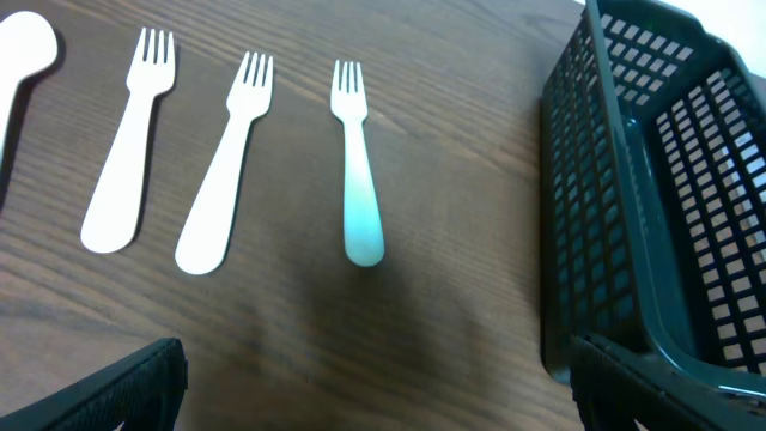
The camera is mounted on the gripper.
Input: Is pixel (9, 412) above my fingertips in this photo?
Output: No.
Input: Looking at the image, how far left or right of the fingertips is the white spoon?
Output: Maybe 0.217 m to the left.
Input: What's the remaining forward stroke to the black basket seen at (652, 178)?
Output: Something like 0.225 m.
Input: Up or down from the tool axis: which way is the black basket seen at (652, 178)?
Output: You'd move down.
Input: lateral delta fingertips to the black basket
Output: It's 0.218 m to the right.
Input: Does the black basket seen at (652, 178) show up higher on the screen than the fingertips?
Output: Yes.
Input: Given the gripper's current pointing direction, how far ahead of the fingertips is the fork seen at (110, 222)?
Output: Around 0.100 m forward.
